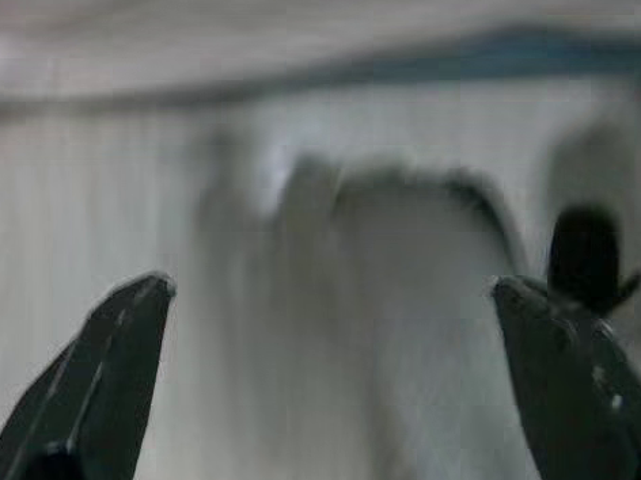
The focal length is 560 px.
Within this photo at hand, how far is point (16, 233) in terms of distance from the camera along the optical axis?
2.001 ft

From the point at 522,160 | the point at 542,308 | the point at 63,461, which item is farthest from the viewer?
the point at 522,160

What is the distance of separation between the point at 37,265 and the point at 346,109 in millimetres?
390

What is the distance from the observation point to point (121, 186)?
60.7cm

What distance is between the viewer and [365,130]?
598 millimetres

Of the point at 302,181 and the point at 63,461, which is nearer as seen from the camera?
the point at 63,461

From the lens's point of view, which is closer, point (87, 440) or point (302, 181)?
point (87, 440)

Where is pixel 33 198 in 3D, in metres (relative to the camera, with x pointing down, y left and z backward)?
(-0.046, 0.325, -0.606)

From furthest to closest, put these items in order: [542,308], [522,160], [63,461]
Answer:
[522,160]
[542,308]
[63,461]

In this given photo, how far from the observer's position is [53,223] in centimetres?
60.9

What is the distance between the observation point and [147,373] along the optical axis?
0.323ft

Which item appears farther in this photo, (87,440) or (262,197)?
(262,197)

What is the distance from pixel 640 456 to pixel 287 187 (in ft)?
1.797

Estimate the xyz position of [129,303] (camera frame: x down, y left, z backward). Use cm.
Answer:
(1.1, 3.3, -9.3)

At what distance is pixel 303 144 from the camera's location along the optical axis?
1.980 feet

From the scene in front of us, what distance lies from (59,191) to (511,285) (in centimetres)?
60.1

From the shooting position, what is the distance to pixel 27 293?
24.24 inches

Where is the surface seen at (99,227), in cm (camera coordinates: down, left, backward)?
(-1.4, 24.9, -61.1)

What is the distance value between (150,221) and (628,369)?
0.582 meters

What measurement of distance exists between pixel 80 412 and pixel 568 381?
7.2 centimetres

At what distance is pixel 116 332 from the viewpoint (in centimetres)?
8.4

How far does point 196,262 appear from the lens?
618mm
